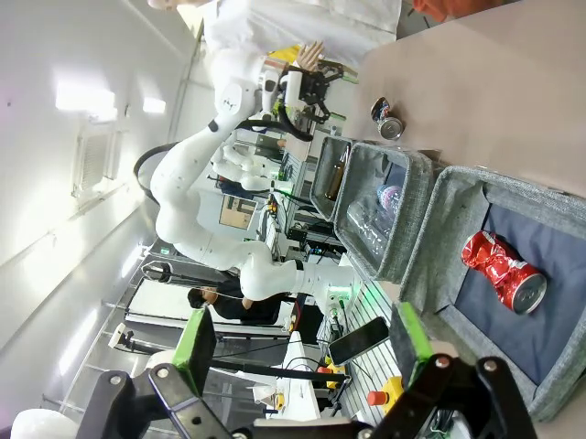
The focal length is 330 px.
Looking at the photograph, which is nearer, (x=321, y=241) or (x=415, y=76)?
(x=415, y=76)

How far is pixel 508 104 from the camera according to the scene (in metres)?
0.395

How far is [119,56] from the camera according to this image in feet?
9.380

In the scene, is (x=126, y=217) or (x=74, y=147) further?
(x=126, y=217)

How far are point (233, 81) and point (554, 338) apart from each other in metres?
0.771

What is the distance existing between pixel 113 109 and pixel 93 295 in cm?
212.2

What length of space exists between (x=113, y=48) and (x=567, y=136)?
367.4 centimetres

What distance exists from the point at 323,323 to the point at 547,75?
1.153 metres

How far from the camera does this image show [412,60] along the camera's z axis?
27.99 inches

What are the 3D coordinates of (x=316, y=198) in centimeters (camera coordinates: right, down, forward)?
(7.5, -9.4, 108.5)

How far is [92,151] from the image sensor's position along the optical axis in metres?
2.770

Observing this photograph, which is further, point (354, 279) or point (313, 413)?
point (354, 279)

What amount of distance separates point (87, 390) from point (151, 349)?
296.7 centimetres

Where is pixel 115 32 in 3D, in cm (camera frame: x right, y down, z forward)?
(-182.1, -199.2, 262.8)

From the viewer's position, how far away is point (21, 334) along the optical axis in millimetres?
1937

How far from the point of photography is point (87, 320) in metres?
3.145

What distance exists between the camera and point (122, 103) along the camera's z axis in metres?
3.213

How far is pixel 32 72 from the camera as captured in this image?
163.7 cm

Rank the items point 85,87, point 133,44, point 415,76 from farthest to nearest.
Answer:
point 133,44 → point 85,87 → point 415,76

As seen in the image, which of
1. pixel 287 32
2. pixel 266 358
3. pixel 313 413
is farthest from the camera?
pixel 266 358

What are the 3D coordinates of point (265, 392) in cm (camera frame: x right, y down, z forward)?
(-12.2, 73.6, 133.6)

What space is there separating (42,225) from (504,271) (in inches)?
113.70

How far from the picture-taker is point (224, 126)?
79.2cm
